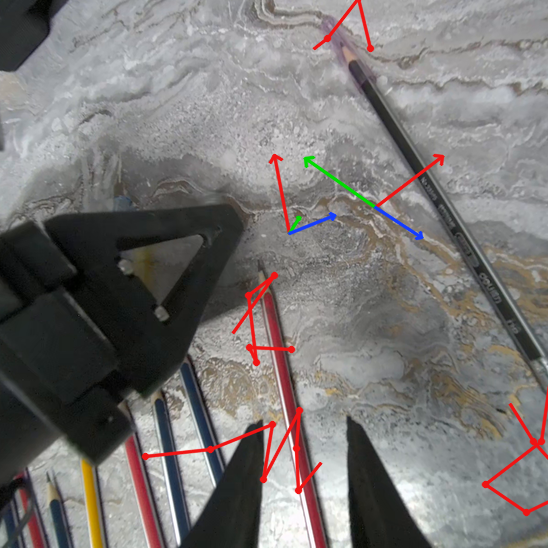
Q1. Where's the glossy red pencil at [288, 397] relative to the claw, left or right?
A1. left

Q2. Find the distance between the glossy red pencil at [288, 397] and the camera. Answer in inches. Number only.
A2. 6.0

